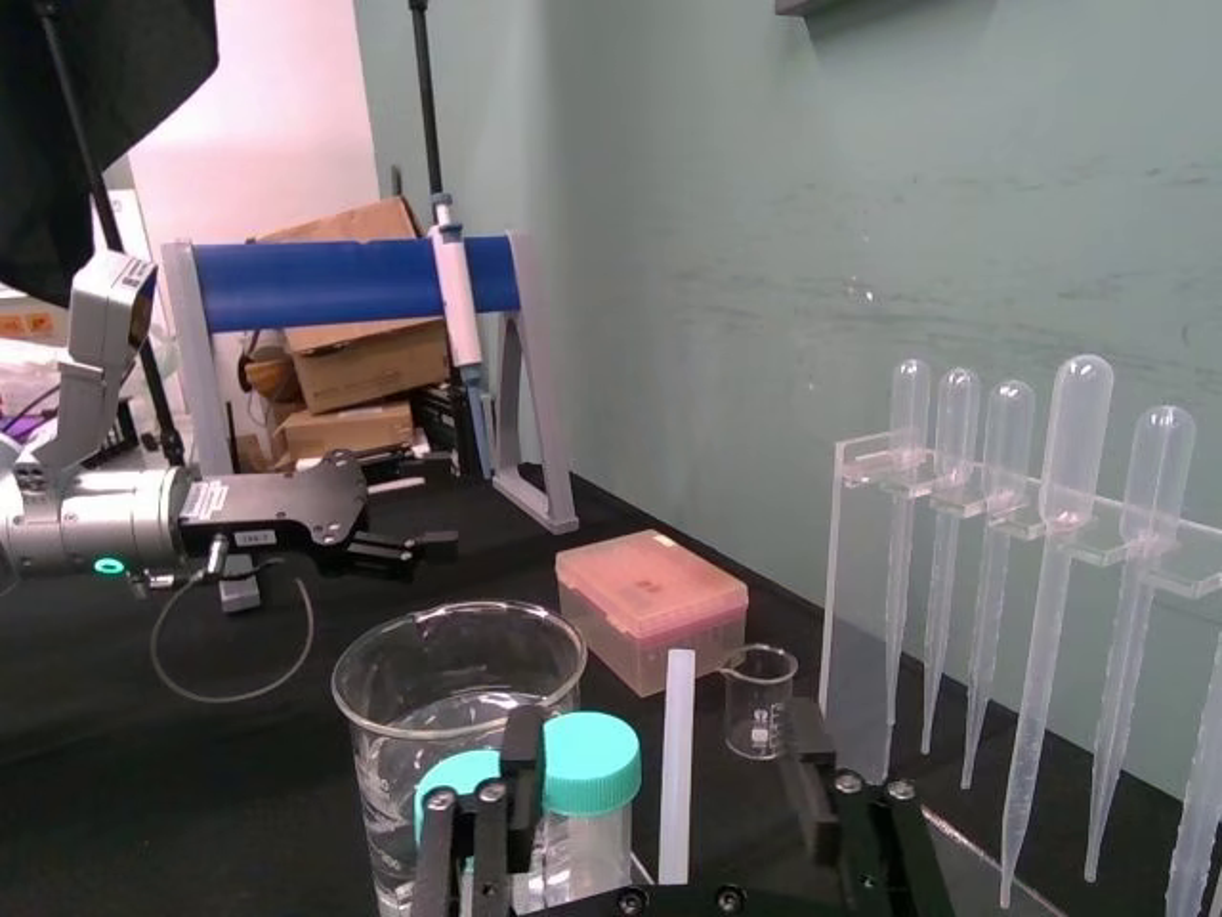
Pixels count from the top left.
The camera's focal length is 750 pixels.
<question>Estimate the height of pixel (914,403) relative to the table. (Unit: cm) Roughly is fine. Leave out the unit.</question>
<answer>21</answer>
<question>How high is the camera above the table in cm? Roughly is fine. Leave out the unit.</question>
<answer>27</answer>
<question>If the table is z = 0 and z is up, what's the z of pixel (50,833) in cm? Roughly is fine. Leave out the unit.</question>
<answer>0</answer>
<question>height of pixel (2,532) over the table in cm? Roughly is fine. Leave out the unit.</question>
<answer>14</answer>
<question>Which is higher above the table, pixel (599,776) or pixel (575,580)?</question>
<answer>pixel (599,776)</answer>
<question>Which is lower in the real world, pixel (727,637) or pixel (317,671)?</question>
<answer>pixel (317,671)</answer>
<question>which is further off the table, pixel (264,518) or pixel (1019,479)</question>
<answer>pixel (1019,479)</answer>
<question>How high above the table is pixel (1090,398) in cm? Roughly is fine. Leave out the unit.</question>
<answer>22</answer>
